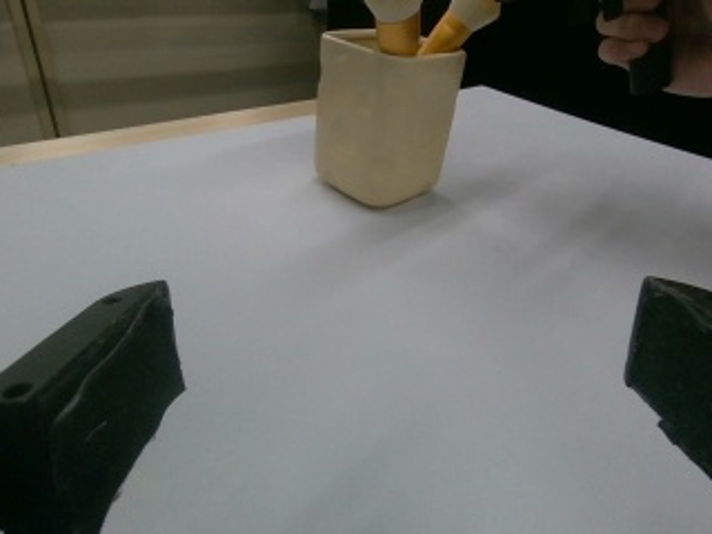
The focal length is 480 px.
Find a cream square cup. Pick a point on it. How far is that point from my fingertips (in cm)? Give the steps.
Where the fingertips would meet: at (395, 299), depth ≈ 11.4 cm
Cream square cup: at (388, 94), depth ≈ 30.5 cm
Ahead = object depth - fingertip depth = 30.5 - 11.4 = 19.1 cm
Right of the fingertips ≈ 1.2 cm
Down from the fingertips ≈ -11.7 cm
Straight-line distance = √(ahead² + right² + down²) = √(19.1² + 1.2² + (-11.7)²) = 22.4 cm
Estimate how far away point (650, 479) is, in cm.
19.4
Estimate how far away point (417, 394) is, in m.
0.22
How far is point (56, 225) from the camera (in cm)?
29.8
